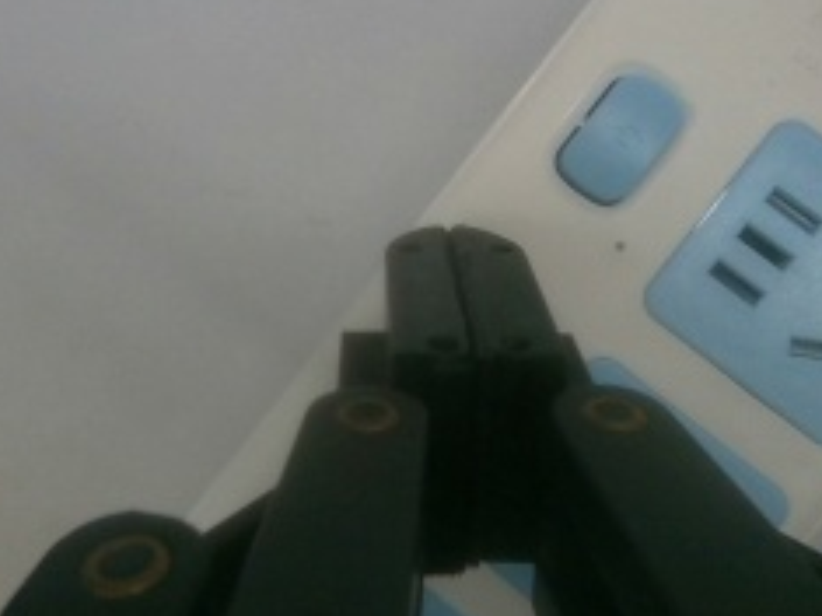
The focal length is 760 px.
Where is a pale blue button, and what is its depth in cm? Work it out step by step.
Pixel: (617, 138)
Opposite edges: (581, 191), (663, 82)
Apparent span = sqrt((663 - 581)**2 + (191 - 82)**2) = 136 px
True span ~ 1.9 cm
Distance = focal length * true span / apparent span = 760 * 1.9 / 136 = 10.6 cm
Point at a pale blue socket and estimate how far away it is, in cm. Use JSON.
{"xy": [816, 278], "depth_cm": 10.6}
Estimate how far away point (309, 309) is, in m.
0.146
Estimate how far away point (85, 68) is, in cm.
15.2
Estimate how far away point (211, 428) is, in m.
0.147
